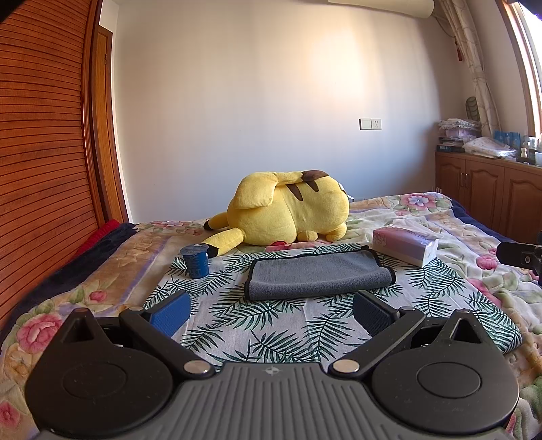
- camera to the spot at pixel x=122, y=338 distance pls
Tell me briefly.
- In this image, the depth of the spot at pixel x=122, y=338 is roughly 80 millimetres.
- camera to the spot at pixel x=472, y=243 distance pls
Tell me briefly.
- In this image, the depth of the spot at pixel x=472, y=243 is roughly 602 millimetres.
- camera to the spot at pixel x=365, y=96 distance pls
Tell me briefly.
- In this image, the depth of the spot at pixel x=365, y=96 is roughly 1510 millimetres.
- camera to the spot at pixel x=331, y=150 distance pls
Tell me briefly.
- In this image, the depth of the spot at pixel x=331, y=150 is roughly 1645 millimetres.
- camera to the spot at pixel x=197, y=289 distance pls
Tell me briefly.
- In this image, the depth of the spot at pixel x=197, y=289 is roughly 504 millimetres.
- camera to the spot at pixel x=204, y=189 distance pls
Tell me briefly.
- In this image, the depth of the spot at pixel x=204, y=189 is roughly 1724 millimetres.
